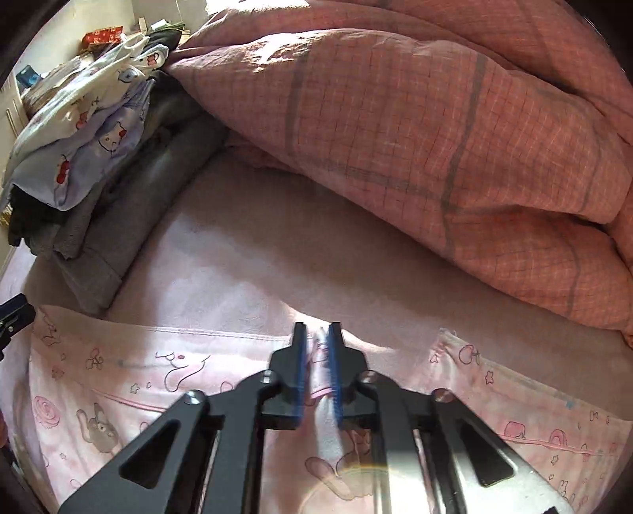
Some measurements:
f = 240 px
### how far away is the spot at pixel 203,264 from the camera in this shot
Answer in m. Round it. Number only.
0.16

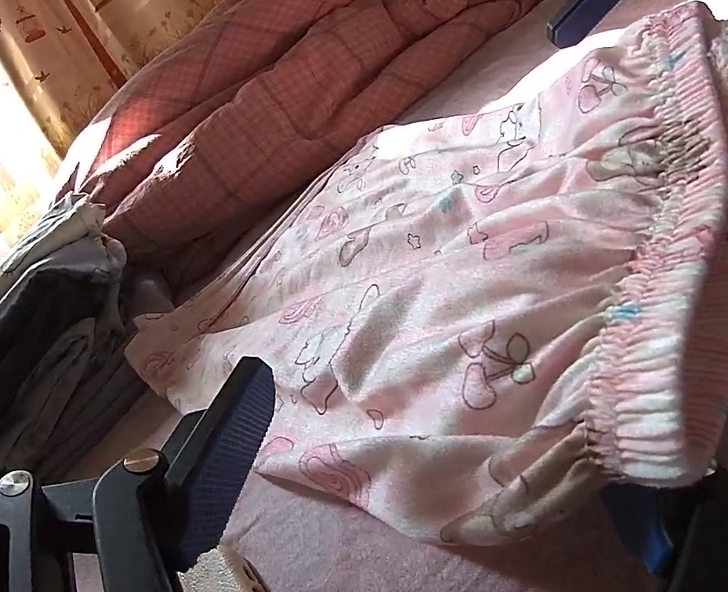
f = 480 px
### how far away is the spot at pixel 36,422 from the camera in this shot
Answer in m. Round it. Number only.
0.34

